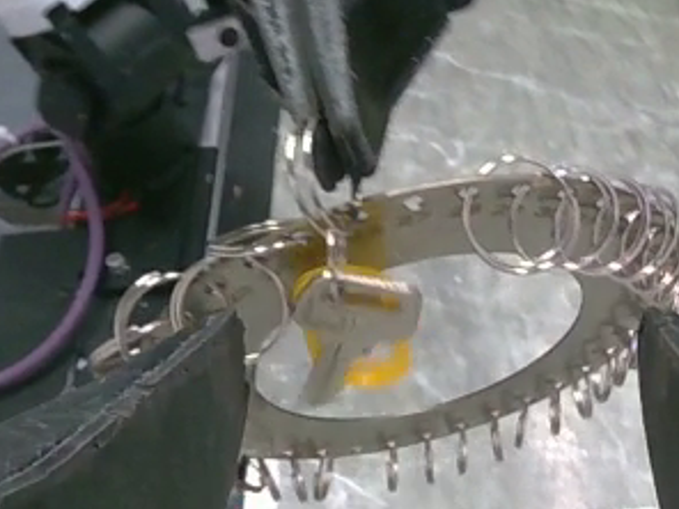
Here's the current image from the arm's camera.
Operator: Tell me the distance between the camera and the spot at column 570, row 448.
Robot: 47.6 cm.
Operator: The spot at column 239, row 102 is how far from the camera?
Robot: 65.8 cm.
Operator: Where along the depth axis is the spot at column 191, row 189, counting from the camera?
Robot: 60.3 cm.
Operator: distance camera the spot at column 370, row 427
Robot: 20.7 cm.
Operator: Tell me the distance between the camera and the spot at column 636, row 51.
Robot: 64.6 cm.
